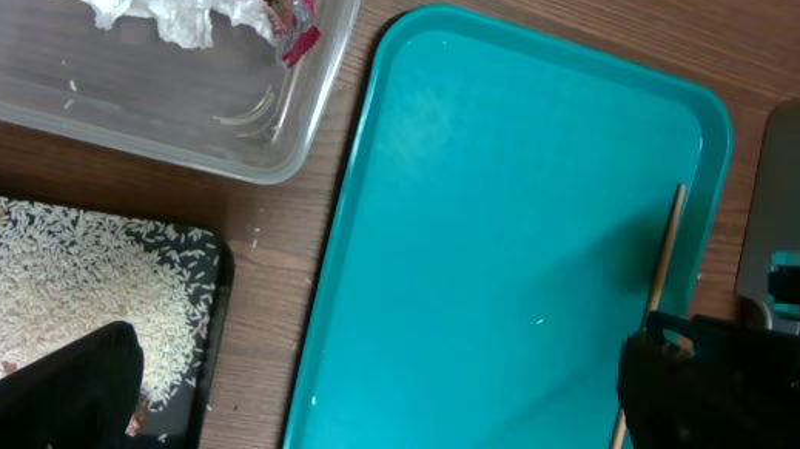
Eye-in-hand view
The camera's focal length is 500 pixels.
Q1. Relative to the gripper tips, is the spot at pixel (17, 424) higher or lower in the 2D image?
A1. lower

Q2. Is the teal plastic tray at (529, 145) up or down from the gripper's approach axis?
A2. down

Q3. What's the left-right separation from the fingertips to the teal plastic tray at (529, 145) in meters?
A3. 0.111 right

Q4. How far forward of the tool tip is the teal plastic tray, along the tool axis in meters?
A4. 0.278

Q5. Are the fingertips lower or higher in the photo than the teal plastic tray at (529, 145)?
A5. lower

